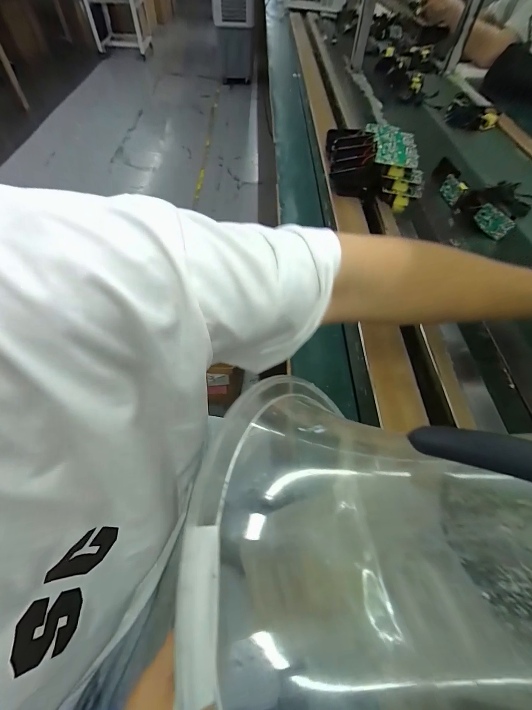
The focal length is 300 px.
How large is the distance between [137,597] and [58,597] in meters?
0.185

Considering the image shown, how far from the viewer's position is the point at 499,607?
0.076 m

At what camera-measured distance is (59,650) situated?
0.226 m

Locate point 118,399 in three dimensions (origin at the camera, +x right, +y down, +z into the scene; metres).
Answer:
(-0.092, 0.028, 0.186)

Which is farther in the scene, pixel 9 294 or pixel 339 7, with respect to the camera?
pixel 339 7

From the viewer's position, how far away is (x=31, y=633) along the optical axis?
20.2 cm

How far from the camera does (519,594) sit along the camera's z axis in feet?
0.248

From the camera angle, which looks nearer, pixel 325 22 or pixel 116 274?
pixel 116 274

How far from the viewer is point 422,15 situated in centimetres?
129.0

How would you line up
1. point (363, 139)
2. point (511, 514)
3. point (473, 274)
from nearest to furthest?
point (511, 514) → point (473, 274) → point (363, 139)

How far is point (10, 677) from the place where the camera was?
187mm

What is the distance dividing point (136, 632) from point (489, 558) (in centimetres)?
47.1

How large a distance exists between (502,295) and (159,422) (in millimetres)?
320

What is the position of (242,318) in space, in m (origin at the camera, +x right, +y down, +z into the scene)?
(-0.016, -0.025, 0.201)

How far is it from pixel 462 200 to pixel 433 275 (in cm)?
48.3

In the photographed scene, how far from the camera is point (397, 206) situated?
528mm

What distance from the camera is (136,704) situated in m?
0.224

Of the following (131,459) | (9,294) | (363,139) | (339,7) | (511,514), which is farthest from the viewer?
(339,7)

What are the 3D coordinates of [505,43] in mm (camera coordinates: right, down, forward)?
(877, -1143, 1096)

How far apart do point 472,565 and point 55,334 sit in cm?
17.6

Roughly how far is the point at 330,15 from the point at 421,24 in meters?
0.609

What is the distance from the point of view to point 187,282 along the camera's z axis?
0.568 feet

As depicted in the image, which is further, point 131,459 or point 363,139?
point 363,139
